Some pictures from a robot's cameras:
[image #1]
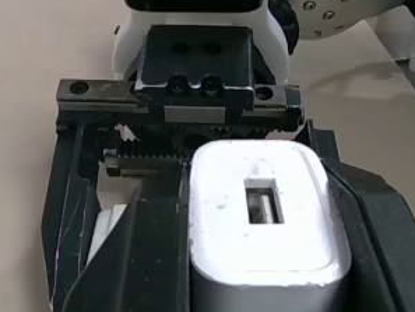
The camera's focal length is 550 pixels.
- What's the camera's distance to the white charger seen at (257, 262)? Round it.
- 7 cm
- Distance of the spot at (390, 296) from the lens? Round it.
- 7 cm
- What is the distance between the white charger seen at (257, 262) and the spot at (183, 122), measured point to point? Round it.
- 10 cm
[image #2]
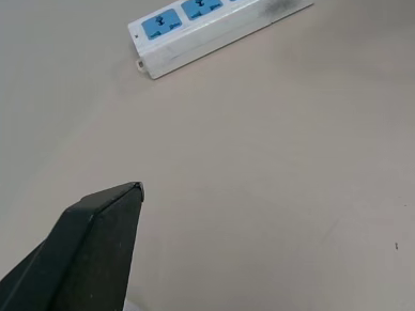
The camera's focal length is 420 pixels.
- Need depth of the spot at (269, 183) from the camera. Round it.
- 29 cm
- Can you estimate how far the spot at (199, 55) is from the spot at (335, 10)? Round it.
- 13 cm
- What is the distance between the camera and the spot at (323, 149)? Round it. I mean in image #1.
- 18 cm
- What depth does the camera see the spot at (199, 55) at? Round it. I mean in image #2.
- 39 cm
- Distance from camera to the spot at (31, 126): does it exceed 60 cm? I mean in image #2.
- no
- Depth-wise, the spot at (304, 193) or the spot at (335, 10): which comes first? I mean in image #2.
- the spot at (304, 193)
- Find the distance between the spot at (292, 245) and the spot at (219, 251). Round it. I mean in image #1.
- 1 cm
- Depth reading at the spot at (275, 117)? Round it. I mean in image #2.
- 32 cm
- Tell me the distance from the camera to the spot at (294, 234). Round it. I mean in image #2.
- 26 cm
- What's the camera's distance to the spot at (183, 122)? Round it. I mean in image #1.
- 17 cm
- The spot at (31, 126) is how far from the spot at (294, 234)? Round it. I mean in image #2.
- 27 cm
